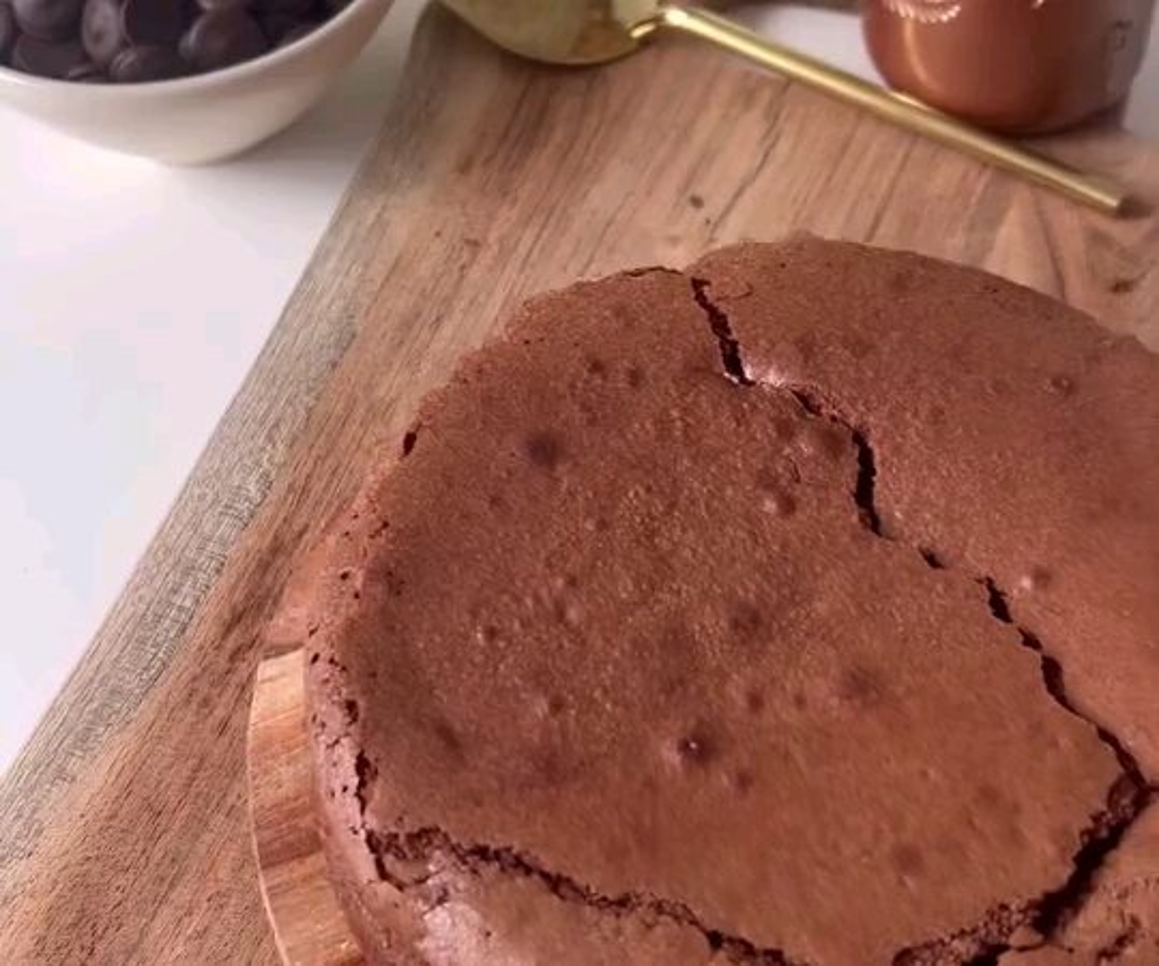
Question: Camera-to-chocolate chip near 222,39 range (cm)? A rough figure will do. Answer in a sentence.
Answer: The estimated depth of the chocolate chip near 222,39 from the camera is 56 cm.

Question: Is the spot at 666,675 more in the foreground than the spot at 63,739? (Y/N)
Answer: Y

Question: Depth-wise, which is further back, the spot at 511,359 or the spot at 39,357? Answer in a sentence.
Answer: Of the pair the spot at 511,359 and the spot at 39,357, the one farther out is the spot at 39,357.

